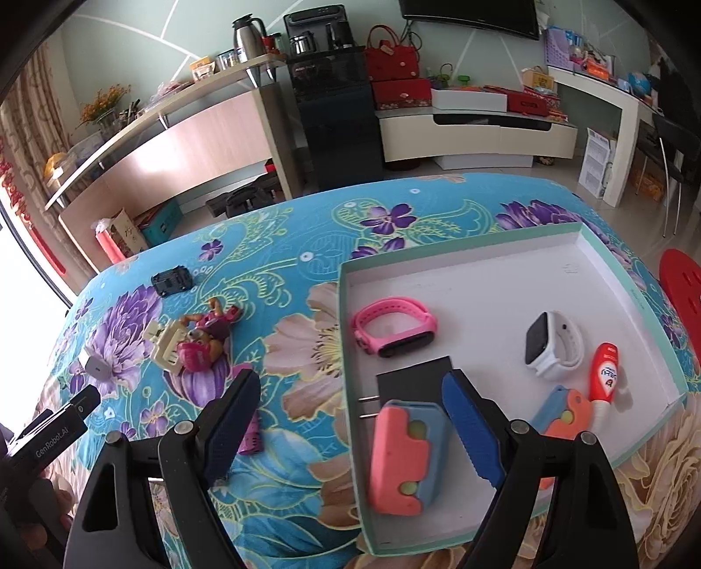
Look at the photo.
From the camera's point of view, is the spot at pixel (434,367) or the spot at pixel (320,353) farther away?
the spot at pixel (320,353)
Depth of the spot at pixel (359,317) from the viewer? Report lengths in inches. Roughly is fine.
about 9 in
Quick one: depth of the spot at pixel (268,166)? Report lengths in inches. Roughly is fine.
about 50 in
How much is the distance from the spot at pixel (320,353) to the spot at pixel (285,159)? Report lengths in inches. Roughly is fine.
about 38 in
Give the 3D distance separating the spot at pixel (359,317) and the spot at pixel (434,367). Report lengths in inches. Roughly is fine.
about 3 in
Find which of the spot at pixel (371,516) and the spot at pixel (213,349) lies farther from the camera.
the spot at pixel (213,349)
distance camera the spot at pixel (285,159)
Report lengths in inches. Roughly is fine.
about 37 in
